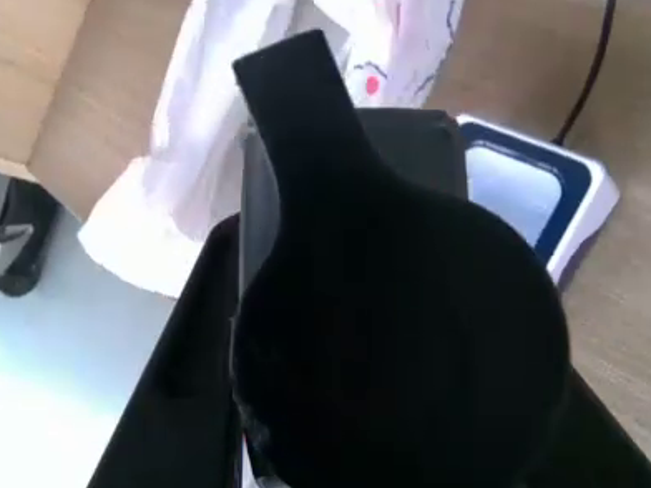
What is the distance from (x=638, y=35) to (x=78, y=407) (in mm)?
1784

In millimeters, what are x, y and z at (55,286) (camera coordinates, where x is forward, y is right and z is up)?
(1863, -964, -151)

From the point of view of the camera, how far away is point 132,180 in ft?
1.62

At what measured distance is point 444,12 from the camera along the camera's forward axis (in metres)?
0.37

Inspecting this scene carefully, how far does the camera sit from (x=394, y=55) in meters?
0.35

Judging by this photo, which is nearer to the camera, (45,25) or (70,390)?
(45,25)

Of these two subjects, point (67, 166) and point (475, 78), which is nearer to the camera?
point (475, 78)

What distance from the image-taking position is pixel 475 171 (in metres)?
0.33

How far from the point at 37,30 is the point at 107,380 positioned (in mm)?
1254

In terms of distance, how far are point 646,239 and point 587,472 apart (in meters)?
0.30

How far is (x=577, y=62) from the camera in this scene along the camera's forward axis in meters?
0.37

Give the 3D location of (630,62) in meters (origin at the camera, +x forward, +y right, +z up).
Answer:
(0.356, 0.189, 0.113)

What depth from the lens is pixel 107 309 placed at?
66.72 inches

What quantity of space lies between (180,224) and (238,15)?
18.6 centimetres

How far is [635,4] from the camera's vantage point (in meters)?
0.36

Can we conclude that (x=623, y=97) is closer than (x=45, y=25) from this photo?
Yes

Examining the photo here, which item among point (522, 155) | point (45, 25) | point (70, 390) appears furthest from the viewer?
point (70, 390)

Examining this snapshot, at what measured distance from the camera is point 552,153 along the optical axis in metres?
0.31

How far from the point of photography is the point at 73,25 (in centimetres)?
67.2

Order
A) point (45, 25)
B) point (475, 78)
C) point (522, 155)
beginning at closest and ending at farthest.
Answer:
point (522, 155), point (475, 78), point (45, 25)

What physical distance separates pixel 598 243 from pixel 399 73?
162 millimetres

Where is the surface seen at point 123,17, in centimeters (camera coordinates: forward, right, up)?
(66.9, -25.3, 28.4)

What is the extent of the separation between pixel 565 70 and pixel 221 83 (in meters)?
0.27
